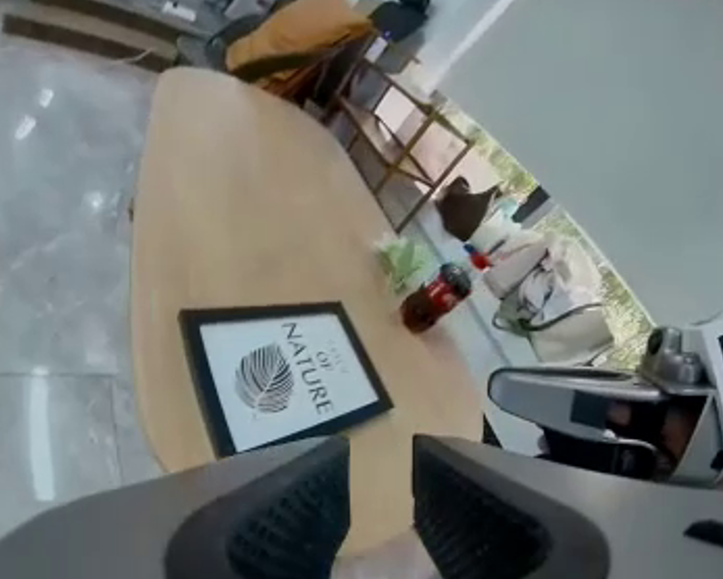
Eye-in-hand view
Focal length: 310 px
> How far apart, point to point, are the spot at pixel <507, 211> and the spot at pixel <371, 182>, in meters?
about 0.709 meters
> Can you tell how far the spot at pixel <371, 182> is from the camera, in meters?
about 1.590 meters
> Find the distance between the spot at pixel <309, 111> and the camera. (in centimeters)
about 164.3 centimeters
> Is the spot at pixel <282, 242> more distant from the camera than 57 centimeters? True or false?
false
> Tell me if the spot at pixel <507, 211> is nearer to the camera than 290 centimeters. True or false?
true
